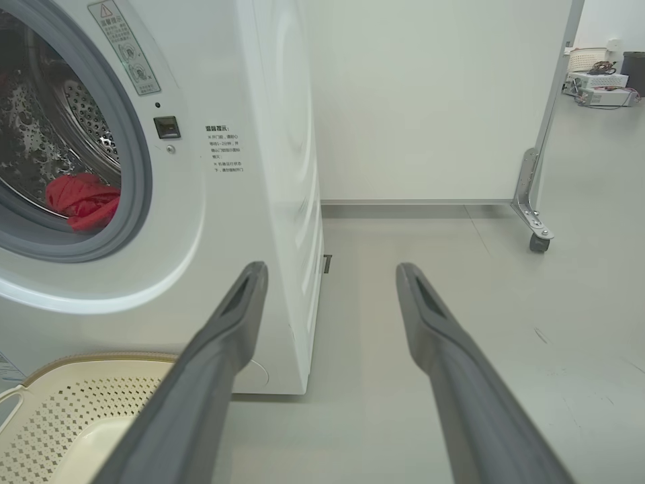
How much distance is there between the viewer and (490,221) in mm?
1041

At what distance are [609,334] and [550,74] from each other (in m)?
0.621

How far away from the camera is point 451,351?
0.079m

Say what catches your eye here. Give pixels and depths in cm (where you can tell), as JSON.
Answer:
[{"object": "dark bin", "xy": [641, 70]}, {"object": "clothes", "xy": [82, 200], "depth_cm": 47.0}]

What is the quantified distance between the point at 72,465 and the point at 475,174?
109.4 cm

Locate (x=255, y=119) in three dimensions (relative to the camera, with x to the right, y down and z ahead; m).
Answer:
(-0.062, -0.112, 0.309)

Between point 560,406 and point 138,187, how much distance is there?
697 mm

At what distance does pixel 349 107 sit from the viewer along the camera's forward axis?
87.3 centimetres

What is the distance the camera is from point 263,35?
1.088 feet

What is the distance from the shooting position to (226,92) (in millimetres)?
295

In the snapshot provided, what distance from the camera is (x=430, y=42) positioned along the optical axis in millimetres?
791

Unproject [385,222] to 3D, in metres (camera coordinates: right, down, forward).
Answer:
(0.204, -0.064, 1.075)

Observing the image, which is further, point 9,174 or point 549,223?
point 549,223

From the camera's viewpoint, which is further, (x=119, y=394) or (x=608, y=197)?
(x=608, y=197)

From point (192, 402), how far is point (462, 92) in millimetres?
955

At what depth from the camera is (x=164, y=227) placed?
0.387 metres

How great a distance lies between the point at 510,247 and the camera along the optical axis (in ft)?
2.983

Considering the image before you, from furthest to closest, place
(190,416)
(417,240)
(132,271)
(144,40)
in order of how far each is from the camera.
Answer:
(417,240), (132,271), (144,40), (190,416)
